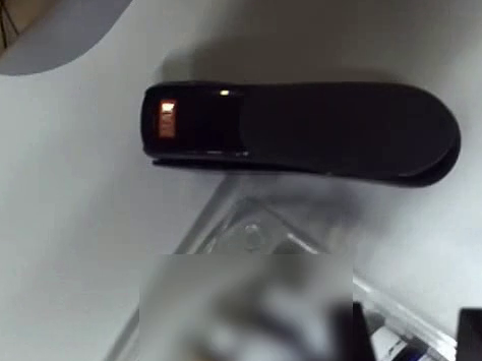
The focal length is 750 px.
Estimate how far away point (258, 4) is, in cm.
33.5
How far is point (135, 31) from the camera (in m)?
0.341
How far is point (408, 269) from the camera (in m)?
0.340
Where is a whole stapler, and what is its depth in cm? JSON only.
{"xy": [302, 131], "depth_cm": 29.5}
